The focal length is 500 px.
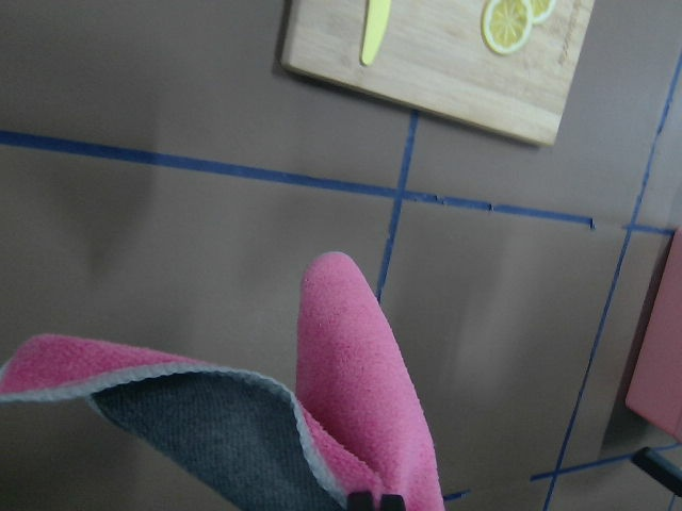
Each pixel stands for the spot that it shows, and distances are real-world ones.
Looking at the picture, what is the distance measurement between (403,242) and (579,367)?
38.6cm

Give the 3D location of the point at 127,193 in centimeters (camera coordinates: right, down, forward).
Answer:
(-16.8, -5.1, 38.9)

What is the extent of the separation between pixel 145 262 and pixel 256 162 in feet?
0.41

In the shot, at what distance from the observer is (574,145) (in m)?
0.60

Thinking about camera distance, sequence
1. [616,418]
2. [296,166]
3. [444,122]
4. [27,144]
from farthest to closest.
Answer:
1. [616,418]
2. [444,122]
3. [296,166]
4. [27,144]

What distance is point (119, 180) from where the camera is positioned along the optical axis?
0.38 meters

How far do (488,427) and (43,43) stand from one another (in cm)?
63.8

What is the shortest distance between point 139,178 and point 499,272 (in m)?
0.41

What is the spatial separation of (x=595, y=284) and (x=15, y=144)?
682 millimetres

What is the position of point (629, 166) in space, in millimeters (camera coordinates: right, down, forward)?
(380, -121, 653)

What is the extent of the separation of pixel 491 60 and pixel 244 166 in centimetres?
26.9

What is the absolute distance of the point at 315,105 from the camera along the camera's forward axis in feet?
1.44

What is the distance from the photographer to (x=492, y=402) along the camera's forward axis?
0.65 metres

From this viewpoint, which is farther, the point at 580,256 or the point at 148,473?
the point at 580,256

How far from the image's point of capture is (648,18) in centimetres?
59.8

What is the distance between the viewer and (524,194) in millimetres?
581

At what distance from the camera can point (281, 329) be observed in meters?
0.48

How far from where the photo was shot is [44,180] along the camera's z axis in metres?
0.36

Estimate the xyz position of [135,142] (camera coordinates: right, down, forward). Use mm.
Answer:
(-158, -90, 382)

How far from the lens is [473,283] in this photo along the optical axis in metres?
0.58

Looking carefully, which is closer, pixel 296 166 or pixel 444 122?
pixel 296 166

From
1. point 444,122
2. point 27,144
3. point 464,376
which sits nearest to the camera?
point 27,144

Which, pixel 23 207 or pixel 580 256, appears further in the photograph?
pixel 580 256
